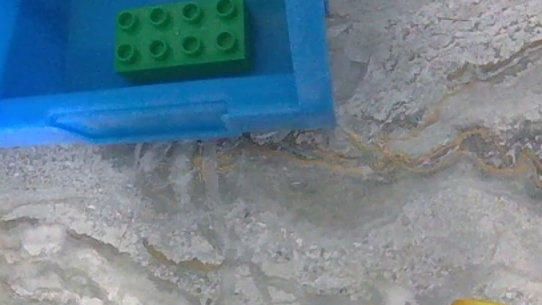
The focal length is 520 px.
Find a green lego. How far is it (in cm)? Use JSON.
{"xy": [195, 39], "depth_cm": 23.6}
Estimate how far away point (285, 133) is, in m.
0.242
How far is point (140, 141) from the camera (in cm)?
23.6
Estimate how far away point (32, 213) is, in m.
0.268
